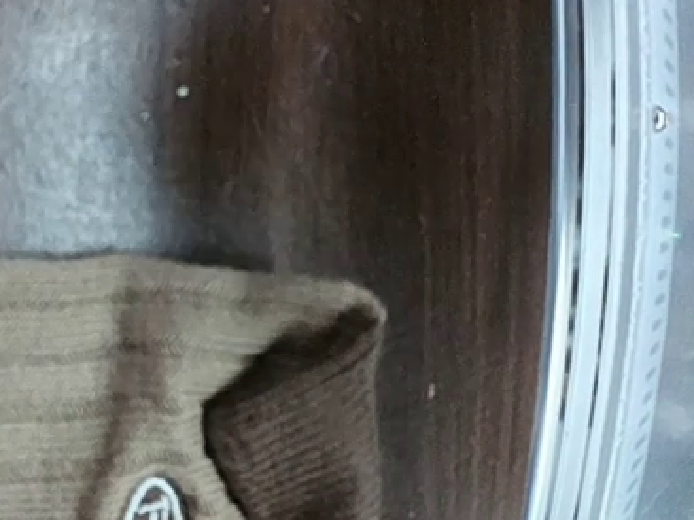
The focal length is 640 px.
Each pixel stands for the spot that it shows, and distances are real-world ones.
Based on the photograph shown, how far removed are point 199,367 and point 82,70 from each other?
0.04 meters

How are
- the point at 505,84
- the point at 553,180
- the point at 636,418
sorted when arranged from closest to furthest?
the point at 505,84 < the point at 553,180 < the point at 636,418

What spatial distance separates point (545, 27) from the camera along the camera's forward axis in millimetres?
158

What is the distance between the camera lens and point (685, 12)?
0.26m

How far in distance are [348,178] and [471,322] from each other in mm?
52

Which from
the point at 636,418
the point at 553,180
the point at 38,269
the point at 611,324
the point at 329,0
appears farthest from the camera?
the point at 636,418

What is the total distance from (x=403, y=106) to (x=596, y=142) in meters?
0.10

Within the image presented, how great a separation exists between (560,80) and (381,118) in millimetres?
81

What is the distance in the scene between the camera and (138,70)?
7.4 cm

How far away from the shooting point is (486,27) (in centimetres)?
13.5

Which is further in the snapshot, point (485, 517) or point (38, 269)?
point (485, 517)

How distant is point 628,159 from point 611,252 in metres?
0.04

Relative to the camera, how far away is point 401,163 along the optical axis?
0.379ft

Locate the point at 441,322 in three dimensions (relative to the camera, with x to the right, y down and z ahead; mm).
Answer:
(20, 13, 131)

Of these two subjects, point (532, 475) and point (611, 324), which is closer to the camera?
point (532, 475)

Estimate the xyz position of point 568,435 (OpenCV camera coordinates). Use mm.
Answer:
(74, 58, 198)

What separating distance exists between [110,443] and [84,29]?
0.05m

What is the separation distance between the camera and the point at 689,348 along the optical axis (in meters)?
0.33

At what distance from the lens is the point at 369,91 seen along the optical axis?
107 mm

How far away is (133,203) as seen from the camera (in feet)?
0.25

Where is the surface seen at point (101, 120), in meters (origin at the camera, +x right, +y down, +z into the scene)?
(-0.029, -0.017, 0.071)

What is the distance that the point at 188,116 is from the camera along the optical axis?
80 mm

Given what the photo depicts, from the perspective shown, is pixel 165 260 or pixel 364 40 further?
pixel 364 40
